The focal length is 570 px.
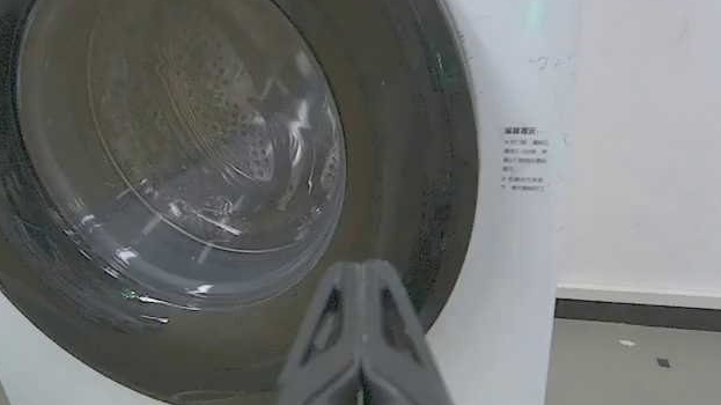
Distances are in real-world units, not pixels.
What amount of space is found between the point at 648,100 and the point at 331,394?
872 millimetres

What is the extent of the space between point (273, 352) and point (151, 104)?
0.24 metres

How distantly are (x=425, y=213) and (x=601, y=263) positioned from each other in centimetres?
66.3

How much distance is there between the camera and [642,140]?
0.85 m

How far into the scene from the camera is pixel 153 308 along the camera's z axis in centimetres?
52.4

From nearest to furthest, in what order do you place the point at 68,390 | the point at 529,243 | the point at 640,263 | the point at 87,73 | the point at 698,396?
1. the point at 529,243
2. the point at 87,73
3. the point at 68,390
4. the point at 698,396
5. the point at 640,263

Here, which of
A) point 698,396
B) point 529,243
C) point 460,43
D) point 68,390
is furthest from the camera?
point 698,396

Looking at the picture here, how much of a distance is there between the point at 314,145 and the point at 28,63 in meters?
0.25

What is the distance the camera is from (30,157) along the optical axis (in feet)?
1.69

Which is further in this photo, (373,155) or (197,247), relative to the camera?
(197,247)

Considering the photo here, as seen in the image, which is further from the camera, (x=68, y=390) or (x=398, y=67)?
(x=68, y=390)

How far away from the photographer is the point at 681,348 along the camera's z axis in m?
0.91

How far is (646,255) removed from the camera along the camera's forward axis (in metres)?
0.91

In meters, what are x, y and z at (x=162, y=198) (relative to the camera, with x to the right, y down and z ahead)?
(-0.190, -0.003, 0.541)

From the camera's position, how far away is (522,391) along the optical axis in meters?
0.47

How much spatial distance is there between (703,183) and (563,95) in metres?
0.61

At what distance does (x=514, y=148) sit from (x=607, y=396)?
1.964 ft

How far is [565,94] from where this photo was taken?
37.3 cm

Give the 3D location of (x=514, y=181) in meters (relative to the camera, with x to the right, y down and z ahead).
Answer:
(0.108, -0.015, 0.403)

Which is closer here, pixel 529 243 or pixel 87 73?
pixel 529 243

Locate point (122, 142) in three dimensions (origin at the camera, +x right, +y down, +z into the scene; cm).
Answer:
(-22.1, -5.5, 52.6)

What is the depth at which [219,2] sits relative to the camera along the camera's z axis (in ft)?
1.43

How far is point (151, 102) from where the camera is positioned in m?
0.50
